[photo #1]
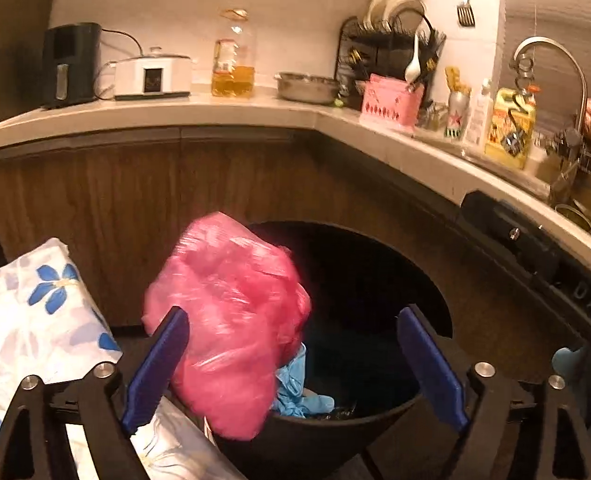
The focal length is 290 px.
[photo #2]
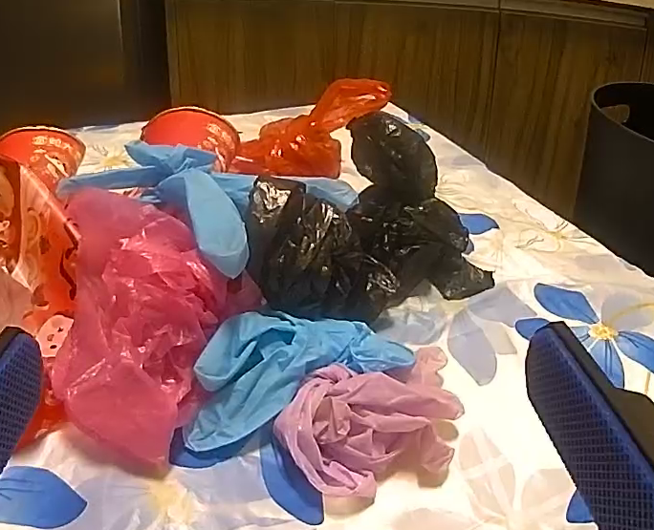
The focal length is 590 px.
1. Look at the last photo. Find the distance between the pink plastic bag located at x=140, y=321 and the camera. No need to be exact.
Roughly 241 mm
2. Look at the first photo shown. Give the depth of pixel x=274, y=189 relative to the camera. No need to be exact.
Roughly 791 mm
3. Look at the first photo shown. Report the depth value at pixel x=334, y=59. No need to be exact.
Roughly 1159 mm
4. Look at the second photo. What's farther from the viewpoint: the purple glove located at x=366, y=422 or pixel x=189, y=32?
Pixel x=189, y=32
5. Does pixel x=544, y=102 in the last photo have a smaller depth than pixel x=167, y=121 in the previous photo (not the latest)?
No
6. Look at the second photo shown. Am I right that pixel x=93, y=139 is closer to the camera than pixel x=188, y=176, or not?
No
